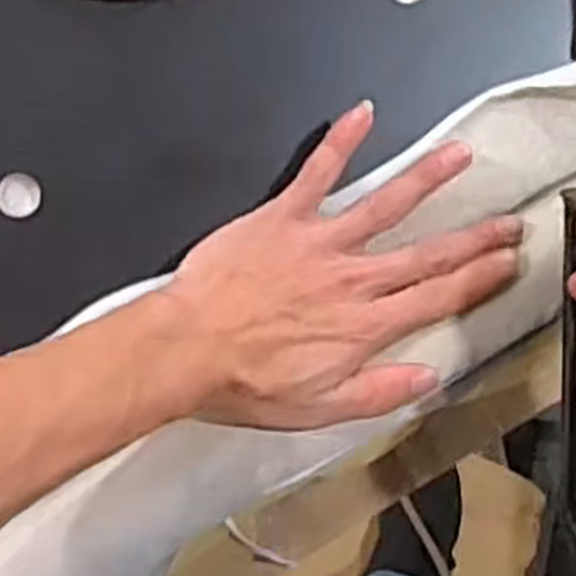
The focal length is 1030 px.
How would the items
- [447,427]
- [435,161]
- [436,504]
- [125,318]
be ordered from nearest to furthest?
1. [125,318]
2. [435,161]
3. [447,427]
4. [436,504]

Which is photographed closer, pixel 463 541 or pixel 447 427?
pixel 447 427

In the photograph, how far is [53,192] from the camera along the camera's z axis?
0.511 metres

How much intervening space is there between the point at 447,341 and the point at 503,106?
0.122 meters

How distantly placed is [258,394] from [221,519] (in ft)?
0.276

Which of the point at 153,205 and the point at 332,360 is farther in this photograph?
the point at 153,205

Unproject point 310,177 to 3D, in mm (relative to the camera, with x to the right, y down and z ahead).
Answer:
(11, -52, 482)

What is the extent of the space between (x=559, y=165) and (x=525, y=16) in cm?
7.8

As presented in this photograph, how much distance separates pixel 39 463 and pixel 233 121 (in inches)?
8.26

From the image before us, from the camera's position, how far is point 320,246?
47.8 centimetres

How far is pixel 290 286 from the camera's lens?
46.7 cm

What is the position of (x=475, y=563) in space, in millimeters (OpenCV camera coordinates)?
(243, 358, 1327)

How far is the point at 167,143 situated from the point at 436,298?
156 millimetres

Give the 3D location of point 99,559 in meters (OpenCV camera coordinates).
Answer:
(-0.089, 0.128, 0.498)

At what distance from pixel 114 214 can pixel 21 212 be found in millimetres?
44

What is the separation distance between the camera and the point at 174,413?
43.3cm

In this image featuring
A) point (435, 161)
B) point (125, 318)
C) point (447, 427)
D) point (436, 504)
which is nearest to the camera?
point (125, 318)

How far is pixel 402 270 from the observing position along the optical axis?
48.6 cm

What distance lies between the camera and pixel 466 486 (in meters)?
1.323

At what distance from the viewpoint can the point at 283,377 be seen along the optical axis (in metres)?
0.456

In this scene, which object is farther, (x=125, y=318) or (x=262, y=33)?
(x=262, y=33)

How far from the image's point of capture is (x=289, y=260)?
471 mm

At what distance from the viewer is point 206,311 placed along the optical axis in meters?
0.449
